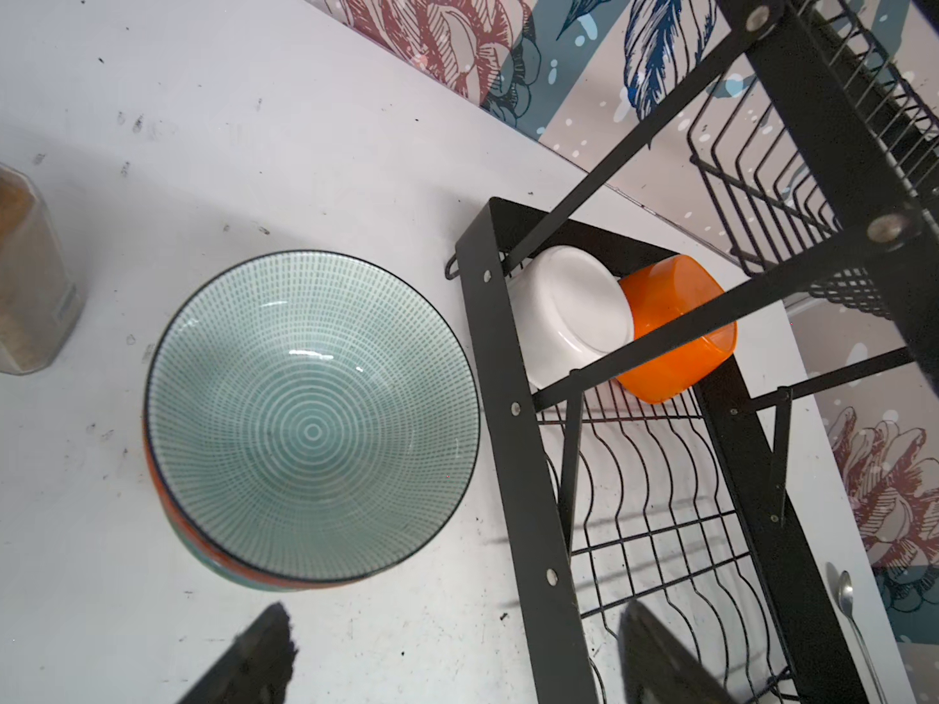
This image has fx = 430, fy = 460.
Q: The teal bowl at (x=311, y=411) vs. the orange bowl at (x=670, y=286): which is farther from the gripper fingertips? Return JSON.
A: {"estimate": "orange bowl"}
Q: Is the dish rack at (x=644, y=497) farther than 20 cm from the gripper's fingertips by straight-line distance? Return JSON.
A: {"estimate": true}
